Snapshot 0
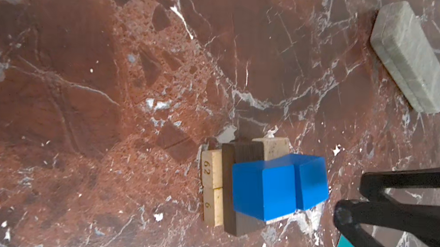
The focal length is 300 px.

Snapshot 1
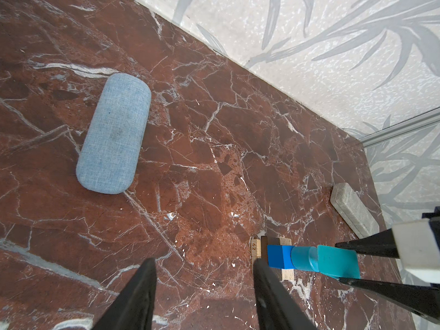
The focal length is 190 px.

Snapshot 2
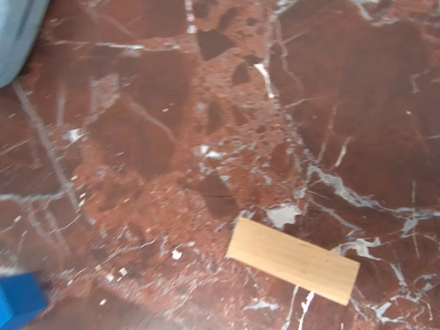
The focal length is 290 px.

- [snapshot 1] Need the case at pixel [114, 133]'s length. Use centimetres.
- ~15.6 centimeters
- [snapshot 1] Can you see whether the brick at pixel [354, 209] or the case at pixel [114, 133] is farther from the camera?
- The brick
